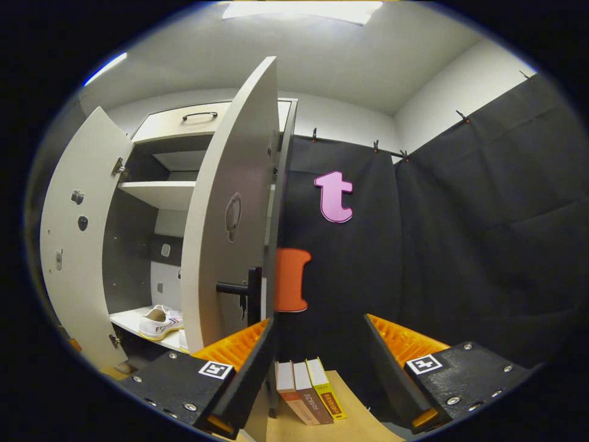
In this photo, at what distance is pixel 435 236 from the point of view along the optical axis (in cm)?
68.0

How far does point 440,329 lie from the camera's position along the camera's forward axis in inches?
19.77

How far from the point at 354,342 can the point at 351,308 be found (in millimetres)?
195

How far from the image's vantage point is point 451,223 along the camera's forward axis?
0.604 metres

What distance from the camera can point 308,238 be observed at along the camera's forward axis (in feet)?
2.816

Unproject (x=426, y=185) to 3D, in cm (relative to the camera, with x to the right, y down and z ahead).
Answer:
(63.3, -20.4, 78.1)

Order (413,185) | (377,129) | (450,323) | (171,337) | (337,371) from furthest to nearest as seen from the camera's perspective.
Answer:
(377,129) → (413,185) → (337,371) → (450,323) → (171,337)

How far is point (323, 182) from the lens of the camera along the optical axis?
926 mm

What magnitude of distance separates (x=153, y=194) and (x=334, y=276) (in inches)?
30.67

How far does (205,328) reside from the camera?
0.337ft

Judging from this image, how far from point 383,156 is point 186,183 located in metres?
1.021

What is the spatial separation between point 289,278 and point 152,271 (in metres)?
0.595

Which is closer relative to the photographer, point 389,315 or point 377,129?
point 389,315

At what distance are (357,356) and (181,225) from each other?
99.6 centimetres

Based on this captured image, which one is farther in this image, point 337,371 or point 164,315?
point 337,371

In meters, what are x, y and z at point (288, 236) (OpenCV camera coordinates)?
(-0.026, 0.075, 0.867)

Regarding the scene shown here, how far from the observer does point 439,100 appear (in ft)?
3.246

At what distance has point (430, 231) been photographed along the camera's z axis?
0.714 meters

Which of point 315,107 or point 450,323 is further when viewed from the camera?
point 315,107

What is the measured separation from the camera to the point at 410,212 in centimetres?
85.2

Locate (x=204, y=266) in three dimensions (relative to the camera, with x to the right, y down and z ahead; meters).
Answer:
(-0.059, 0.032, 0.115)

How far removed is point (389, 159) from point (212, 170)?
111.9 centimetres

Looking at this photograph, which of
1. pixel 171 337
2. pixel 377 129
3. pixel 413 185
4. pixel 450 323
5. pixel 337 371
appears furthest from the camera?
pixel 377 129
